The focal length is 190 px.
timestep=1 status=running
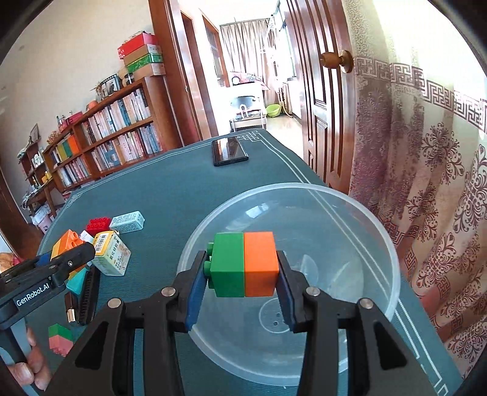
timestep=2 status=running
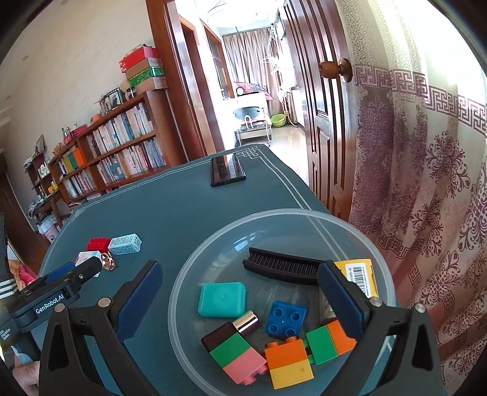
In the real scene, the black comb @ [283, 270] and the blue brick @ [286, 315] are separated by 5.7 centimeters, point to point.
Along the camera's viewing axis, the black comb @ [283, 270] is 19.0 centimeters out.
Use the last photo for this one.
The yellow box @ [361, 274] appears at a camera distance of 12.4 centimeters.
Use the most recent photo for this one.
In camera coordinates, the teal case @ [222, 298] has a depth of 17.8 centimeters.
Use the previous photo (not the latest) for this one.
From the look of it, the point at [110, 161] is 118.3 centimeters from the camera.
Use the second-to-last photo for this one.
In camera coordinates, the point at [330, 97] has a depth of 54.0 centimeters.
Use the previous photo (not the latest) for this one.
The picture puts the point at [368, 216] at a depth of 17.8 centimeters.
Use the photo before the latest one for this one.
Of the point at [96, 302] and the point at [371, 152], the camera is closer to the point at [96, 302].
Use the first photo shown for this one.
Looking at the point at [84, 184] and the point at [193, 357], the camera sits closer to the point at [193, 357].
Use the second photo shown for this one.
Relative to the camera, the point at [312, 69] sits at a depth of 60.8 centimeters.
